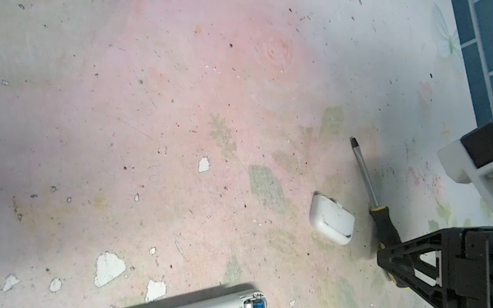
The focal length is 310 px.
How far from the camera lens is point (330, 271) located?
0.311 metres

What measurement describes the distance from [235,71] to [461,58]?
496 mm

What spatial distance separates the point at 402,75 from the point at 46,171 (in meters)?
0.450

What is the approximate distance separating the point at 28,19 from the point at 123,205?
0.410 feet

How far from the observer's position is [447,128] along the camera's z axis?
20.67 inches

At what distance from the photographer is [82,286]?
17.2 centimetres

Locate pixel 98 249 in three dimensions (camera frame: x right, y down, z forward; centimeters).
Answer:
(-9.5, 5.7, 18.3)

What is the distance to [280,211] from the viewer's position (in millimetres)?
285

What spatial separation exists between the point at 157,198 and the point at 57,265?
7.5 centimetres

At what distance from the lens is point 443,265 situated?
0.280 metres

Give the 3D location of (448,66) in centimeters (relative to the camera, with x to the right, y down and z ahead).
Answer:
(31.0, -12.4, 56.9)

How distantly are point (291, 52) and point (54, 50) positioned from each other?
222mm

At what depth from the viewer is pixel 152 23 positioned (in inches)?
9.52

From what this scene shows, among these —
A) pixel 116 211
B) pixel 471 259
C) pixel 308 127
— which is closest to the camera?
pixel 116 211

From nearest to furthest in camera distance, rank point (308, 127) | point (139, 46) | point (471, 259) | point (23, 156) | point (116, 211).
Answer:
point (23, 156), point (116, 211), point (139, 46), point (471, 259), point (308, 127)

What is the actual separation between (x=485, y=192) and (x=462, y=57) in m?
0.401

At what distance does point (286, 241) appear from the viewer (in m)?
0.283

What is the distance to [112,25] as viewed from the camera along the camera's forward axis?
0.725 ft

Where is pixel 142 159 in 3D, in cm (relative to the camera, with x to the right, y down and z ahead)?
(-7.5, 0.4, 21.3)

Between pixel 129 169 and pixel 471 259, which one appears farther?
pixel 471 259

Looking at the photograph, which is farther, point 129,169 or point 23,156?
point 129,169

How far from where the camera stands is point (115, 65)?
215mm
